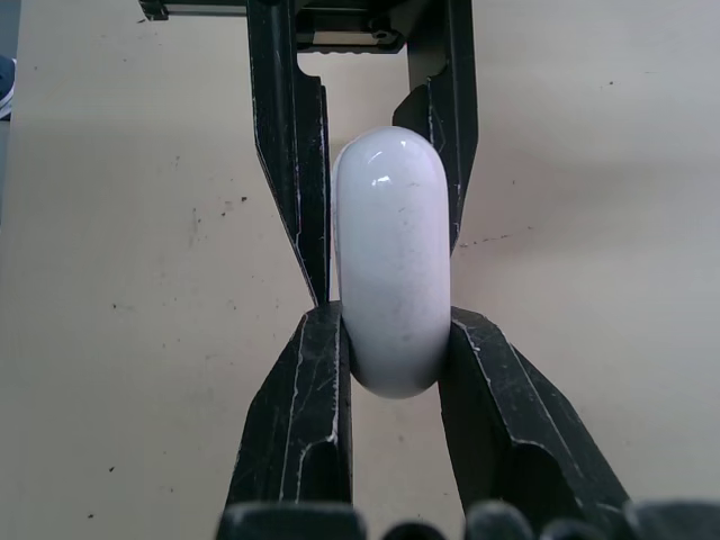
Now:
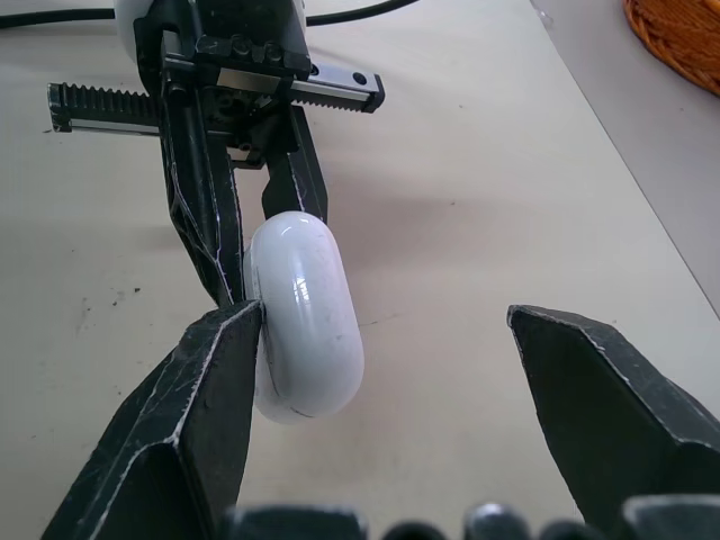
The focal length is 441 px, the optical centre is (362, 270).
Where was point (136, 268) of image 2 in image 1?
[241, 175]
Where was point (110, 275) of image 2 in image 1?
[217, 183]
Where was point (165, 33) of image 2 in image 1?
out of view
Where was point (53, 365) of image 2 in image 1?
[172, 277]
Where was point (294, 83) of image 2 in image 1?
out of view
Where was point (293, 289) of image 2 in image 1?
moved
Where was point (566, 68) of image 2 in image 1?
out of view
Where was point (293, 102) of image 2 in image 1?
out of view
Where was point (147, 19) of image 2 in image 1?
out of view
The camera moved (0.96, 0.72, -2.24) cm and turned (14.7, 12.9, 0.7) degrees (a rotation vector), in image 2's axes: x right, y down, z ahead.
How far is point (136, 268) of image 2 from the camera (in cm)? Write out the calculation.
In image 1: (241, 175)
Lens distortion: small
Corrected for the turn = (241, 175) rotated by (-14.7, -12.9, -0.7) degrees = (128, 289)
Disparity in y = 289 - 268 = 21 px
Pixels from centre = 289 - 270 = 19 px
Depth = (focal length * move down - pixels from centre * move ahead) / disparity = (441 * 0.72 - 19 * (-2.24)) / 21 = (317.52 - (-42.56)) / 21 = 360.08 / 21 = 17.1 cm
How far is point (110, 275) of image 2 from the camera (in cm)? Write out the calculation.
In image 1: (217, 183)
Lens distortion: small
Corrected for the turn = (217, 183) rotated by (-14.7, -12.9, -0.7) degrees = (99, 297)
Disparity in y = 297 - 275 = 22 px
Pixels from centre = 297 - 270 = 27 px
Depth = (focal length * move down - pixels from centre * move ahead) / disparity = (441 * 0.72 - 27 * (-2.24)) / 22 = (317.52 - (-60.48)) / 22 = 378 / 22 = 17.2 cm
